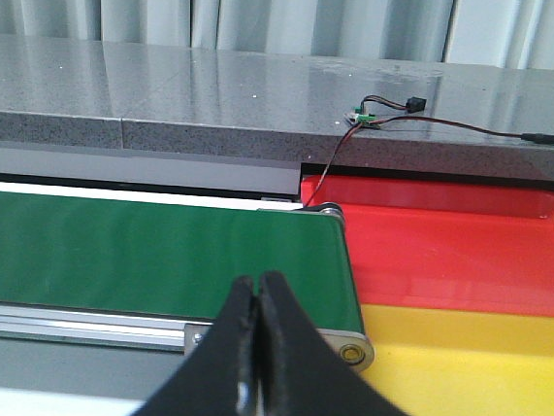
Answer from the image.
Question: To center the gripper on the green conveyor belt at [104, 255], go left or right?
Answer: Left.

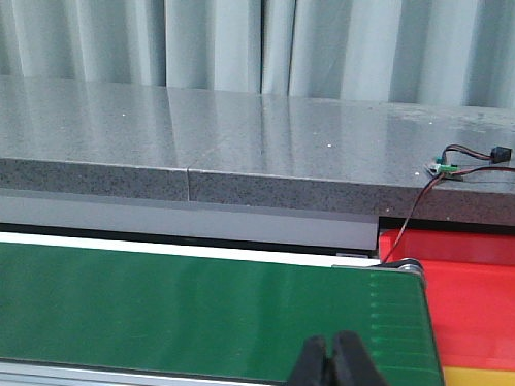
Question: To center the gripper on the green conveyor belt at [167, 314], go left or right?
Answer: Left.

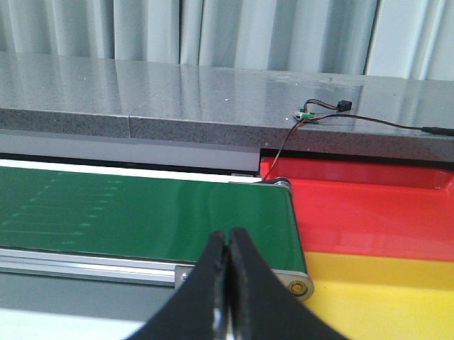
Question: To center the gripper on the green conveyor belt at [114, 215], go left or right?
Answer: Left.

